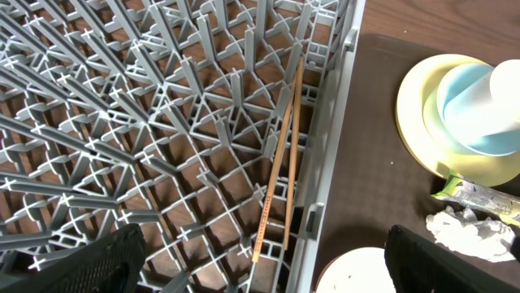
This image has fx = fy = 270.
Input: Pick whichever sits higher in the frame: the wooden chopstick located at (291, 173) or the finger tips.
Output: The wooden chopstick located at (291, 173).
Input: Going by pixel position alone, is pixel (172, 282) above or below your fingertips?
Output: Below.
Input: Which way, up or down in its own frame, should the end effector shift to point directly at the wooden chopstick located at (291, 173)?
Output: Down.
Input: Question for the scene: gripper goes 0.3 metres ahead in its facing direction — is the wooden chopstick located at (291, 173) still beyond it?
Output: No.
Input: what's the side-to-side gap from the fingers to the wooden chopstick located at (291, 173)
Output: Right by 0.035 metres.
